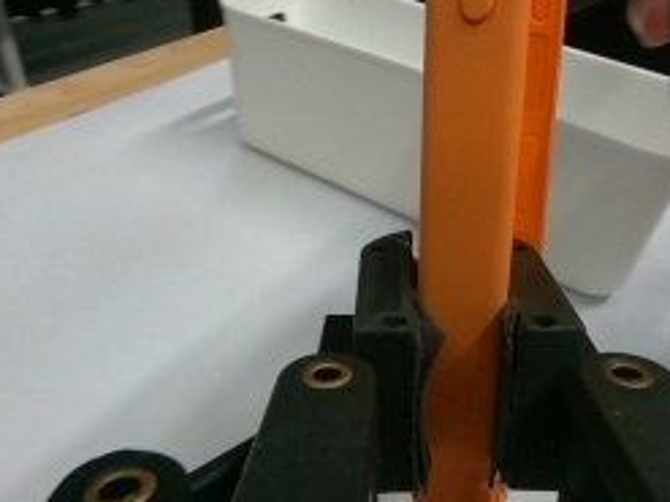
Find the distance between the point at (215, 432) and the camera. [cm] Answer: 23.6 centimeters
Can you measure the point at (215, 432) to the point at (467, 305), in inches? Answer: 7.1 inches
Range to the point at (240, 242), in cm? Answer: 32.8 centimeters
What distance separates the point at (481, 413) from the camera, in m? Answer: 0.084 meters
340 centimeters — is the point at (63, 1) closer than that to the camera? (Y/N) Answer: Y
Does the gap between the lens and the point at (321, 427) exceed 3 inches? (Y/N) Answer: N
